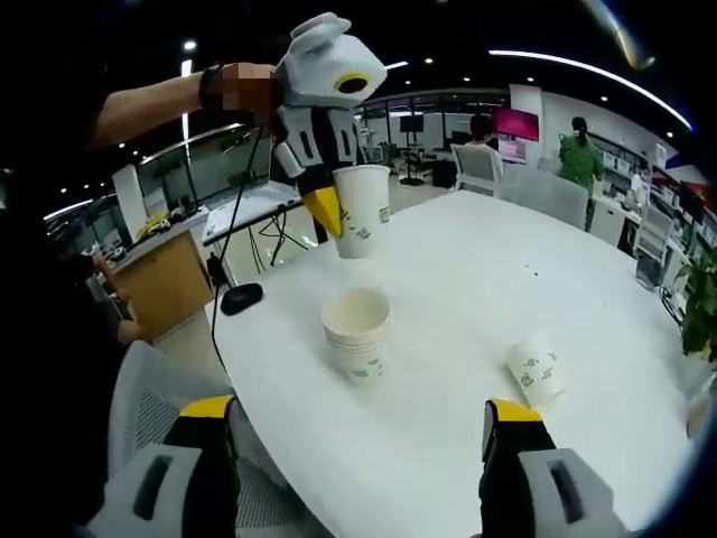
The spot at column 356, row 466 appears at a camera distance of 200 millimeters.
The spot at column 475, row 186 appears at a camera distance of 1589 millimeters.
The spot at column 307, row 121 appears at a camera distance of 162 millimeters.
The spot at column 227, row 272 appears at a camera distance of 1690 millimeters.
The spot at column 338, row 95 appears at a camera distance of 147 millimeters.
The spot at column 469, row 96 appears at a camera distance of 3176 millimeters.
